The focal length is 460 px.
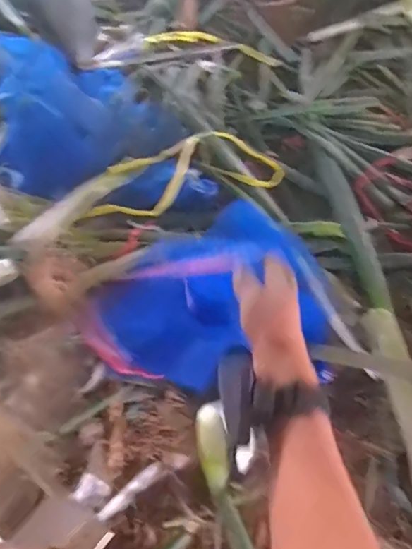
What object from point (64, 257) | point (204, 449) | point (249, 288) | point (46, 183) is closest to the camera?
point (249, 288)

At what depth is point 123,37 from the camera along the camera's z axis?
104.3cm

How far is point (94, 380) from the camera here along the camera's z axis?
0.67m

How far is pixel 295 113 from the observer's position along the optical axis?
90.5 centimetres

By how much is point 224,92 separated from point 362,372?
611mm

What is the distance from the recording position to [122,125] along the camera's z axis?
87.7 centimetres

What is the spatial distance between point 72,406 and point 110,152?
0.47 metres

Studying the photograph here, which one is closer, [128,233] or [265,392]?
[265,392]

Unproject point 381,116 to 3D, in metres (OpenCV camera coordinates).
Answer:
(0.343, -0.308, 0.907)

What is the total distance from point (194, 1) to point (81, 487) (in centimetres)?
108.9

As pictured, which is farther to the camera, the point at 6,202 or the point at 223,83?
the point at 223,83

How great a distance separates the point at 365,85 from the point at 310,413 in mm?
835

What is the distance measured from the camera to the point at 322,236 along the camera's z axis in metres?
0.78

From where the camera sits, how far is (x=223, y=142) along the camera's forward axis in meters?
0.83

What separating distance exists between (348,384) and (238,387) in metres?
0.35

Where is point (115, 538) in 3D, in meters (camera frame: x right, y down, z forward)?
(-0.119, 0.348, 0.607)

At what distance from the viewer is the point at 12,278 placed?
719 millimetres

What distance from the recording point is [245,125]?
908 millimetres

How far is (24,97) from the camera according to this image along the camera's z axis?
0.82 m

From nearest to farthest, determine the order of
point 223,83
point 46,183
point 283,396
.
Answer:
1. point 283,396
2. point 46,183
3. point 223,83

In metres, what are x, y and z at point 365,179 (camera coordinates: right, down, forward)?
(0.283, -0.169, 0.825)

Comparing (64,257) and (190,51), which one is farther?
(190,51)

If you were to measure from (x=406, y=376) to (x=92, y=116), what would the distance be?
69.4 centimetres
